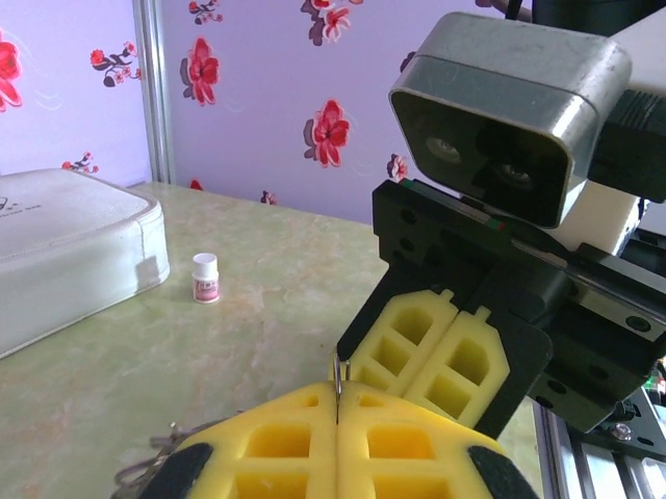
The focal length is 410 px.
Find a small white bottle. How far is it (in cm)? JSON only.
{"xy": [204, 274], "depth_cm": 44.1}
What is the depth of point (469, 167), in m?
0.105
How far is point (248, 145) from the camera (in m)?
0.796
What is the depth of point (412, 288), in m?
0.131
